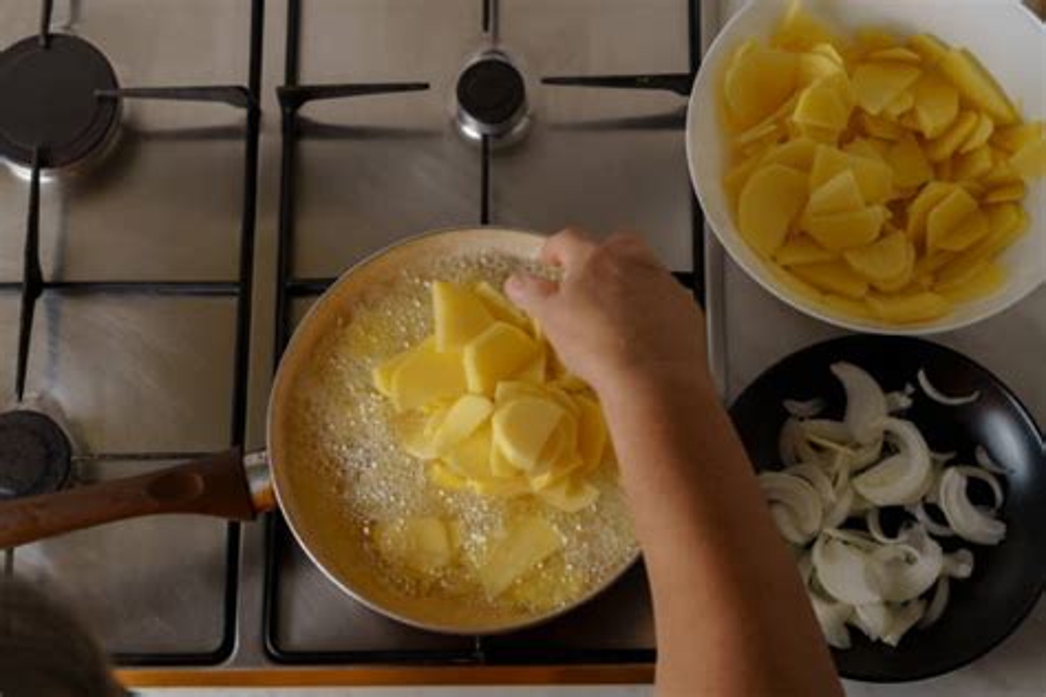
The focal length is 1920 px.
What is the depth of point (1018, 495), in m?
1.24
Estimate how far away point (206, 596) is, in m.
1.25
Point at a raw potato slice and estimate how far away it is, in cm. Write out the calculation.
Position in the image: (771, 206)
Endpoints: (753, 248), (786, 168)
Size in pixels = √((786 - 753)² + (248 - 168)²) = 87 px
Real size ≈ 5.6 cm
Depth = focal length · real size / size in pixels = 1920 · 5.6 / 87 = 123.6 cm
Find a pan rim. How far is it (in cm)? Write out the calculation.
Position in the image: (279, 481)
Endpoints: (340, 274), (468, 636)
Size in pixels = √((468 - 340)² + (636 - 274)²) = 384 px
Real size ≈ 24.5 cm
Depth = focal length · real size / size in pixels = 1920 · 24.5 / 384 = 122.5 cm
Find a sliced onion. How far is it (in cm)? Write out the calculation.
Position in the image: (897, 468)
Endpoints: (879, 504), (916, 429)
Size in pixels = √((916 - 879)² + (504 - 429)²) = 84 px
Real size ≈ 5.4 cm
Depth = focal length · real size / size in pixels = 1920 · 5.4 / 84 = 123.4 cm
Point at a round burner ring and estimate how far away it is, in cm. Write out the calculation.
Position in the image: (491, 98)
Endpoints: (488, 135), (495, 54)
Size in pixels = √((495 - 488)² + (135 - 54)²) = 81 px
Real size ≈ 5.6 cm
Depth = focal length · real size / size in pixels = 1920 · 5.6 / 81 = 132.7 cm
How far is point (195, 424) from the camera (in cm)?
129.1
